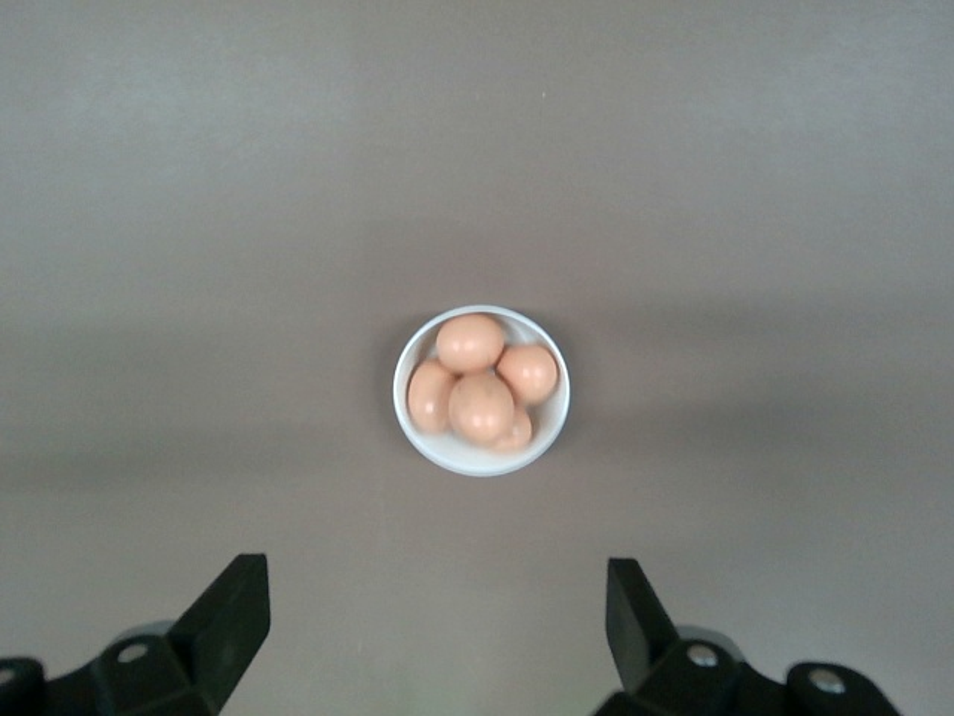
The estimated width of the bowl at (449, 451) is 12.0 cm.
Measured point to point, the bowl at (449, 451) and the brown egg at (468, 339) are 8.6 cm apart.
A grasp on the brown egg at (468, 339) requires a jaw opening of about 4.4 cm.
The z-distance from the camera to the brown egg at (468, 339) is 37.9 cm.
